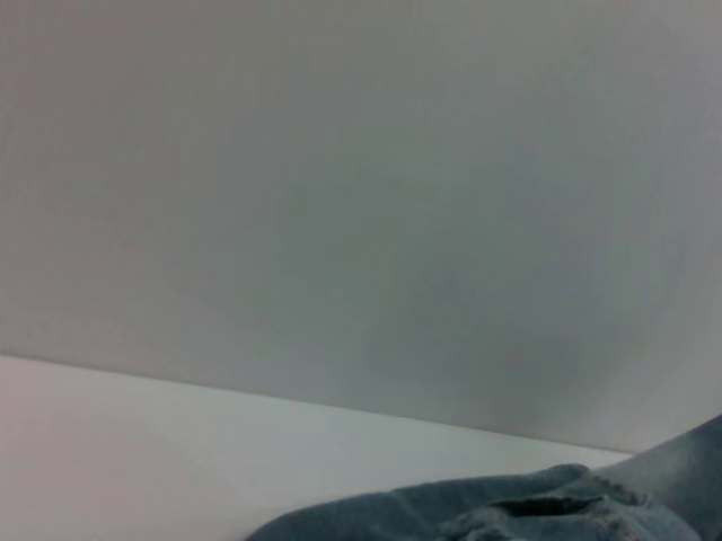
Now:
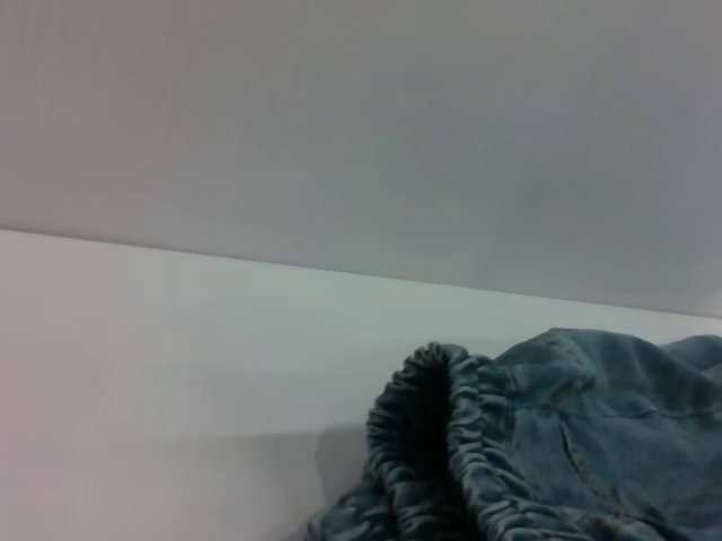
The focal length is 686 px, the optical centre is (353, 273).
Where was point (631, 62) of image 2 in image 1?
[492, 200]
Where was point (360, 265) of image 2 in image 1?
[222, 382]
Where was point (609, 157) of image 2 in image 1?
[475, 286]
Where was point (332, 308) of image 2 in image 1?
[183, 428]
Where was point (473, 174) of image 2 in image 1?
[342, 294]
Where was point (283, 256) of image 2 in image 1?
[137, 370]
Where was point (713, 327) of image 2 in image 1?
[581, 458]
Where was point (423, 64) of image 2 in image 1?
[292, 186]
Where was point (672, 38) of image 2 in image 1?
[530, 181]
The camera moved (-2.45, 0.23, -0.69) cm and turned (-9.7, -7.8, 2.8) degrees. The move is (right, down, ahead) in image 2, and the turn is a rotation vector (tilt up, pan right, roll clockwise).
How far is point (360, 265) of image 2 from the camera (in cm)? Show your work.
In image 1: (222, 382)
Lens distortion: small
Without the rotation = (222, 382) rotated by (9.7, 7.8, -2.8) degrees = (321, 268)
Shift in x = 321 - 360 = -39 px
Pixels from centre = 321 - 353 = -32 px
Depth = (focal length * move right - pixels from centre * move ahead) / shift = (686 * (-2.45) - (-32) * (-0.69)) / (-39) = (-1680.7 - 22.08) / (-39) = -1702.78 / (-39) = 43.7 cm
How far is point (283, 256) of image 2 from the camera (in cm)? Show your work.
In image 1: (137, 370)
Lens distortion: small
Without the rotation = (137, 370) rotated by (9.7, 7.8, -2.8) degrees = (240, 260)
Shift in x = 240 - 283 = -43 px
Pixels from centre = 240 - 353 = -113 px
Depth = (focal length * move right - pixels from centre * move ahead) / shift = (686 * (-2.45) - (-113) * (-0.69)) / (-43) = (-1680.7 - 77.97) / (-43) = -1758.67 / (-43) = 40.9 cm
